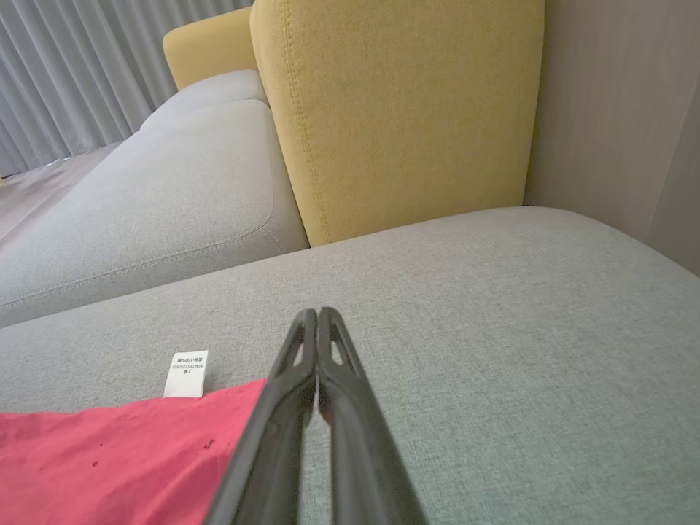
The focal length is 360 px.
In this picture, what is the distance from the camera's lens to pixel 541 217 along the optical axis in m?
0.38

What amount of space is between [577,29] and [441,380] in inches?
16.01

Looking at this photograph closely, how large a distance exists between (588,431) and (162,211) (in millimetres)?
600

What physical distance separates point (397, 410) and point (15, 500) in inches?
8.65

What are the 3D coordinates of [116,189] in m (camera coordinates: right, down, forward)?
(-0.459, -0.144, 0.674)

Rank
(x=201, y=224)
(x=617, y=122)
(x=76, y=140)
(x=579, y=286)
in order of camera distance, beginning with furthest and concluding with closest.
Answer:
(x=76, y=140), (x=201, y=224), (x=617, y=122), (x=579, y=286)

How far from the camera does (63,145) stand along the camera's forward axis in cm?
315.2

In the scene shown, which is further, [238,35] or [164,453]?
[238,35]

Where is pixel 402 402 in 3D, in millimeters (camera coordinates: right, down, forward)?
(30, 81, 205)

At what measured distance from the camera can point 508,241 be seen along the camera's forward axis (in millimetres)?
339

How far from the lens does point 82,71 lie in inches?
115.01

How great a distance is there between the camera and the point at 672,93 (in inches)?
13.06

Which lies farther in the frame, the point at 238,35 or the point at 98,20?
the point at 98,20

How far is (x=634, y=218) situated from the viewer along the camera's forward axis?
15.63 inches

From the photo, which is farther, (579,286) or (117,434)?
(579,286)

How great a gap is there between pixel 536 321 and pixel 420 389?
0.10 metres

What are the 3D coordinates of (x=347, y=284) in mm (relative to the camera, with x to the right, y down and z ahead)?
(-3, 19, 310)

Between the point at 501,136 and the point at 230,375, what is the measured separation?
414 millimetres

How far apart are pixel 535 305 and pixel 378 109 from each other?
0.872 ft

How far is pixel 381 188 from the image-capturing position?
46.1 cm

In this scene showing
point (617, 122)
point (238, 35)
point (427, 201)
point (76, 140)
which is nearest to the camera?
point (617, 122)

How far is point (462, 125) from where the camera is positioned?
439 millimetres

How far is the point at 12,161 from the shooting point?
3093 mm
